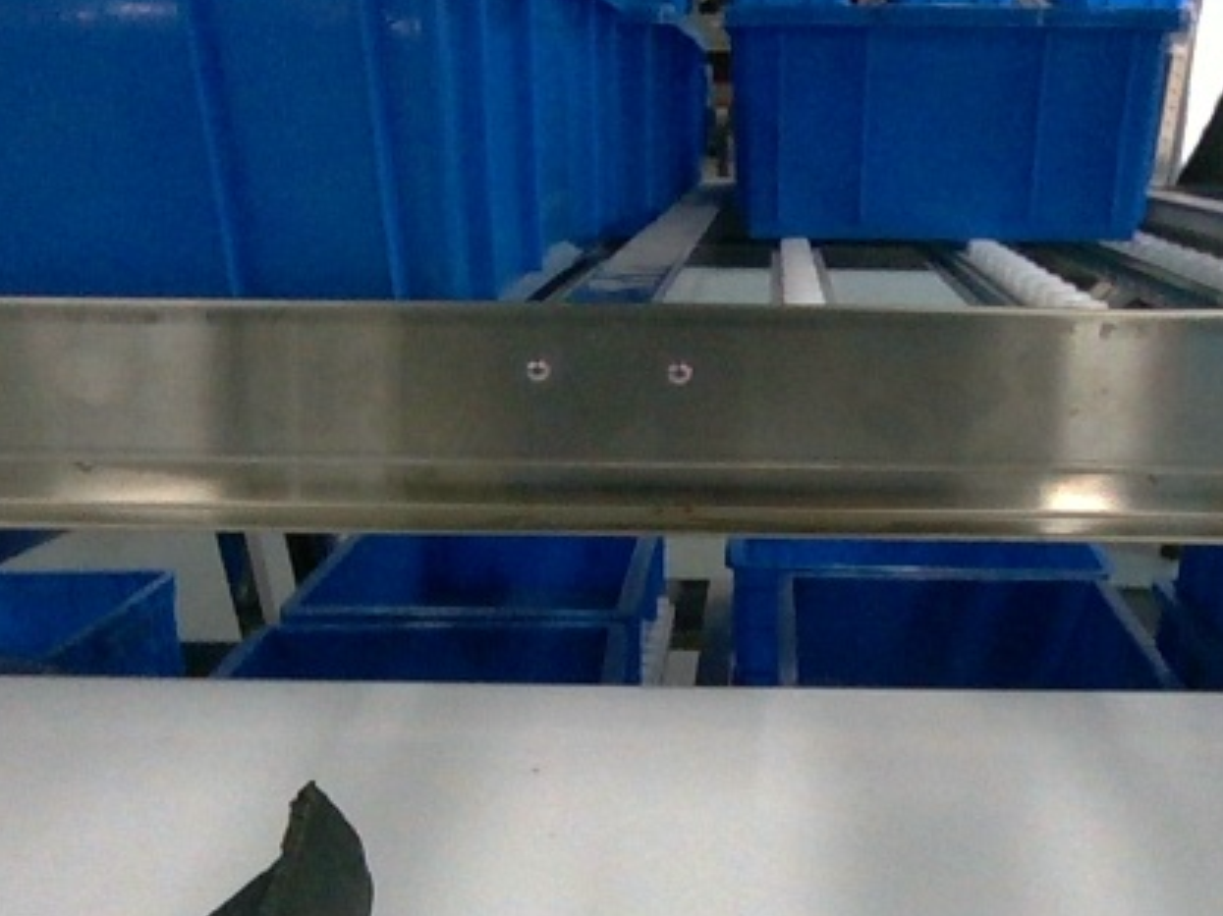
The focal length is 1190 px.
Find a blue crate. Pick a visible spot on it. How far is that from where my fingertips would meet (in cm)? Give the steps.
Where the fingertips would meet: pixel (868, 859), depth ≈ 10.0 cm
Blue crate: pixel (1006, 125), depth ≈ 91.4 cm
Ahead = object depth − fingertip depth = 91.4 − 10.0 = 81.4 cm
Right of the fingertips ≈ 17.7 cm
Down from the fingertips ≈ -38.3 cm
Total distance = √(ahead² + right² + down²) = √(81.4² + 17.7² + (-38.3)²) = 91.7 cm
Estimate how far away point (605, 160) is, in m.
0.809
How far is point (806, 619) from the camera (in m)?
1.247
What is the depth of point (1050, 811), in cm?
49.9
